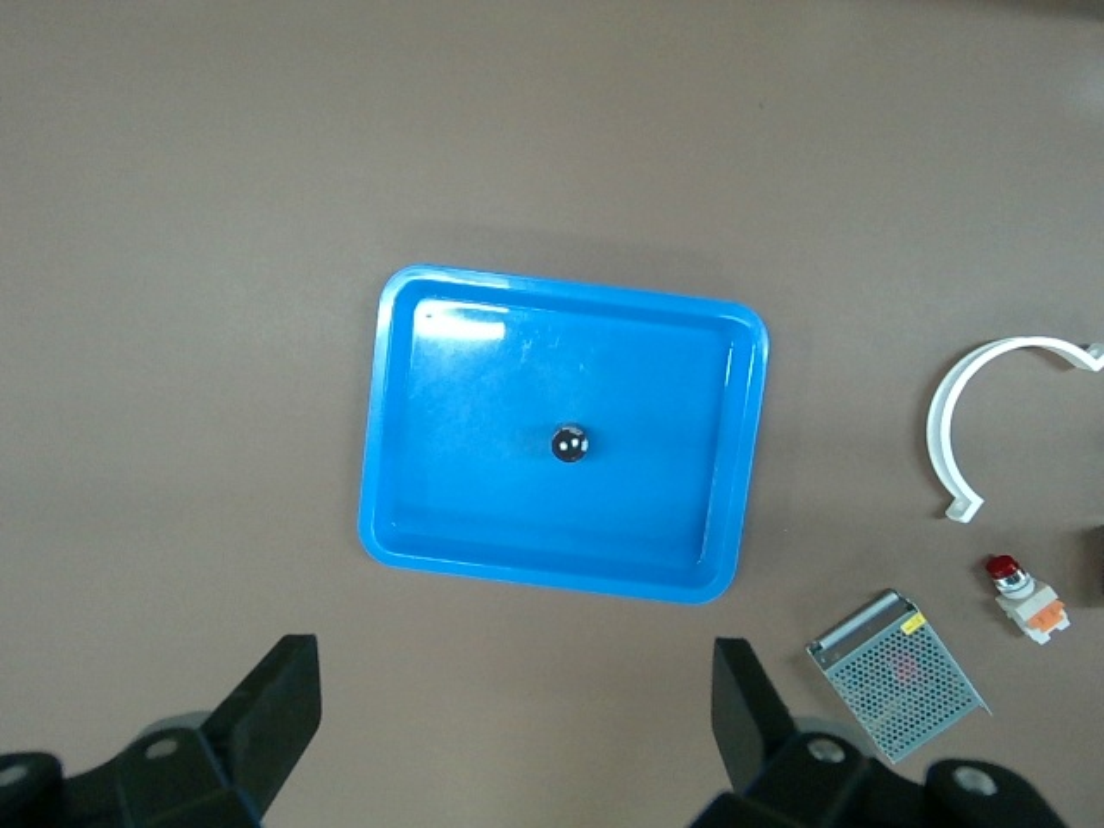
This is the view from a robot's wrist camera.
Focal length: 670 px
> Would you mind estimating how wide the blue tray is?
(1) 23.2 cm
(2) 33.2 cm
2
